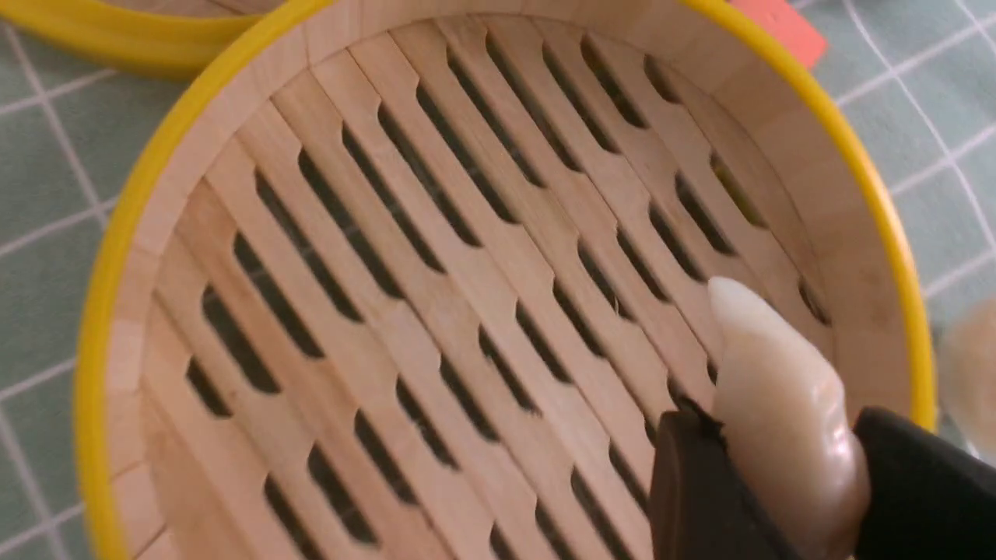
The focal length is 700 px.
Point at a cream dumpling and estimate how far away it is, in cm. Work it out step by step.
Position in the image: (797, 453)
Opposite edges: (723, 435), (843, 398)
Size in pixels = √((843 − 723)² + (435 − 398)²) = 126 px
True size ≈ 1.8 cm
Distance = focal length × true size / size in pixels = 700 × 1.8 / 126 = 10.0 cm
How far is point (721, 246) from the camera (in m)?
0.225
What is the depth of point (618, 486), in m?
0.207
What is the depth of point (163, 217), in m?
0.188
